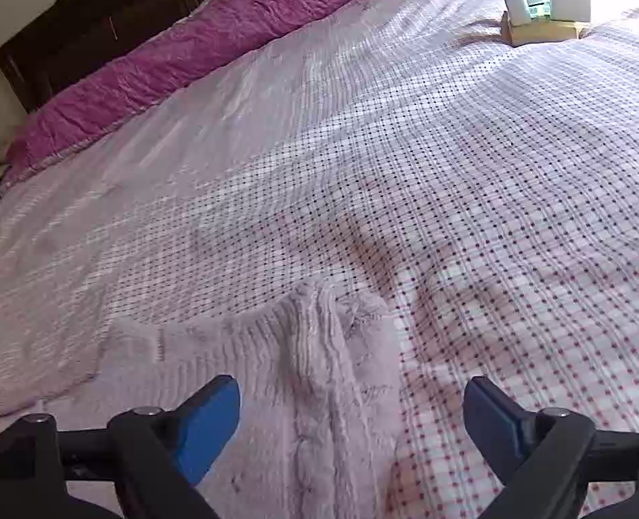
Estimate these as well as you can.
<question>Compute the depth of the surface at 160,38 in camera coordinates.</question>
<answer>1360 mm.</answer>
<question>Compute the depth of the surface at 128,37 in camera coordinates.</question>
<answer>1744 mm.</answer>
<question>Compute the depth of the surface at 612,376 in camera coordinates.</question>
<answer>159 mm.</answer>
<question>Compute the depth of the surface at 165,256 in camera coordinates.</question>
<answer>395 mm.</answer>
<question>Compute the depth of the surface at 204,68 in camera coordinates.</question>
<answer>1280 mm.</answer>
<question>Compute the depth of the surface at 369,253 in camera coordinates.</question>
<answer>288 mm.</answer>
